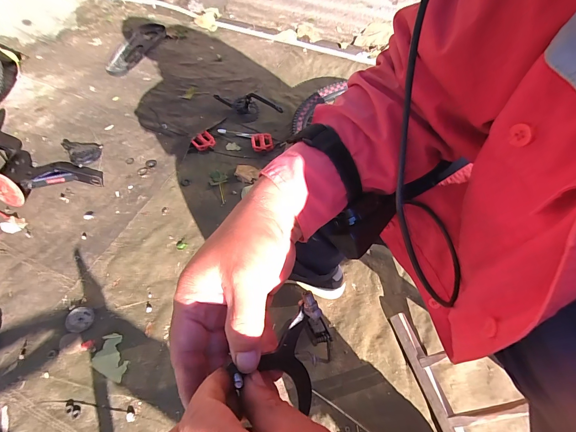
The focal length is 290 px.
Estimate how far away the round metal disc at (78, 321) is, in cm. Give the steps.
Edges: (65, 319), (94, 319)
Physical span ≈ 6.8 cm
Span in the image = 94 − 65 = 29 px
Depth = focal length × physical span / span in the image = 290 × 6.8 / 29 = 68.0 cm
